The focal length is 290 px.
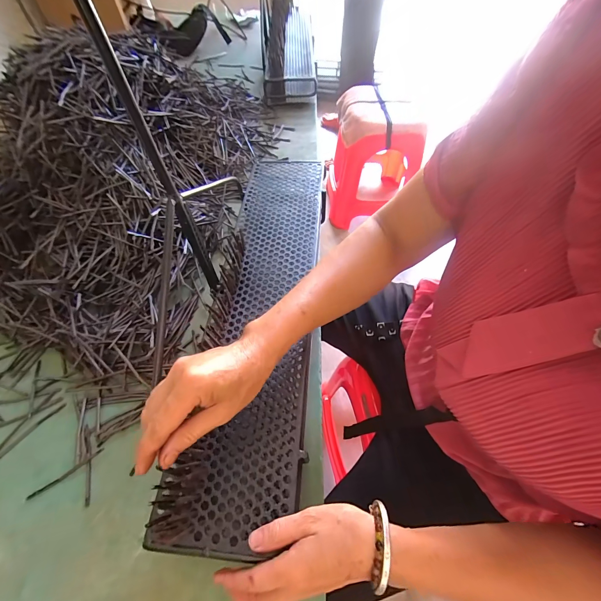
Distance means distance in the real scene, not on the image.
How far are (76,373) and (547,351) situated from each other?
58.2cm

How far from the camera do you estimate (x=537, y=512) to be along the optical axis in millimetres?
327

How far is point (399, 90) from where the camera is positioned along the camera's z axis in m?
1.13

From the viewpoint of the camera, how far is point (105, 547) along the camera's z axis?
333mm

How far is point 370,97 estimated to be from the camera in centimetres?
119.6

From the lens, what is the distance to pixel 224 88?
0.94m

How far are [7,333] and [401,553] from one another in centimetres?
62.3

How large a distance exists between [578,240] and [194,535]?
399 millimetres

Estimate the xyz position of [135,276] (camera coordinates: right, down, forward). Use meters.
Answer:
(-0.302, -0.045, 0.536)

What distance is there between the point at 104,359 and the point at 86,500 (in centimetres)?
18.1

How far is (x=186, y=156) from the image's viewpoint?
0.68 meters

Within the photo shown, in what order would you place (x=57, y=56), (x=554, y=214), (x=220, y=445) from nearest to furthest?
1. (x=554, y=214)
2. (x=220, y=445)
3. (x=57, y=56)

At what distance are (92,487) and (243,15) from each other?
176.9cm

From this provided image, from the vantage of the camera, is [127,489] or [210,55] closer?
[127,489]

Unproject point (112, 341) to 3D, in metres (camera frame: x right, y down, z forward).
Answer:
(-0.284, 0.062, 0.441)

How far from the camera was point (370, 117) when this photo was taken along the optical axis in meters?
1.12

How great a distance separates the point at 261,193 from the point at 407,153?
969mm

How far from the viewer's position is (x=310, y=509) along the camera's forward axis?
0.27 metres

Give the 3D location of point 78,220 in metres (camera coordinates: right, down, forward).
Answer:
(-0.400, -0.144, 0.528)

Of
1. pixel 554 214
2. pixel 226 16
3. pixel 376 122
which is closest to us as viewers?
pixel 554 214

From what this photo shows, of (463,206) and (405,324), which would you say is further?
(405,324)

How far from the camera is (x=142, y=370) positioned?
0.43m

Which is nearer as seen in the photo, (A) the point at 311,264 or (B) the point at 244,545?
(B) the point at 244,545
